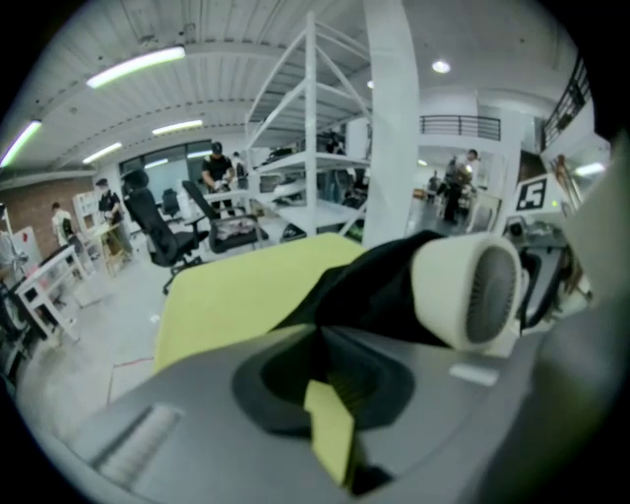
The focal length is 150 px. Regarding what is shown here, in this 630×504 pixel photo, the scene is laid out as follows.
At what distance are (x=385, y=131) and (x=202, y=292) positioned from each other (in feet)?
3.816

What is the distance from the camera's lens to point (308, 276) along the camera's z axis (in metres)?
0.390

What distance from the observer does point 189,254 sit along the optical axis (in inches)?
50.58

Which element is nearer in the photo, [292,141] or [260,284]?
[260,284]

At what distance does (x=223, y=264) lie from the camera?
0.427 metres

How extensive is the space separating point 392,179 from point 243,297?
3.167 ft

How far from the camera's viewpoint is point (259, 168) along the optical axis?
1.513m

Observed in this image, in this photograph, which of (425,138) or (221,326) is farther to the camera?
(425,138)

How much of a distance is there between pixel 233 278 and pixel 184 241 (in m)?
1.220

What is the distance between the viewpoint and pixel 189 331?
227mm

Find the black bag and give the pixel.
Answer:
(379, 286)

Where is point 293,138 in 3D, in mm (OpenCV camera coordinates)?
(-286, -1463, 1611)

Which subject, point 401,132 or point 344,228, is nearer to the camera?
point 401,132

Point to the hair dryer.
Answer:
(465,291)

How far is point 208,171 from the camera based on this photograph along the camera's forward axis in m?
1.953

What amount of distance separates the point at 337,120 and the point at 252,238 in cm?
131.7

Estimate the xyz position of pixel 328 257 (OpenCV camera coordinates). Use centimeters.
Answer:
(3.8, 1.6, 46.8)

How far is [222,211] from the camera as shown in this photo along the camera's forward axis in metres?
1.326

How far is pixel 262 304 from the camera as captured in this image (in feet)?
0.999
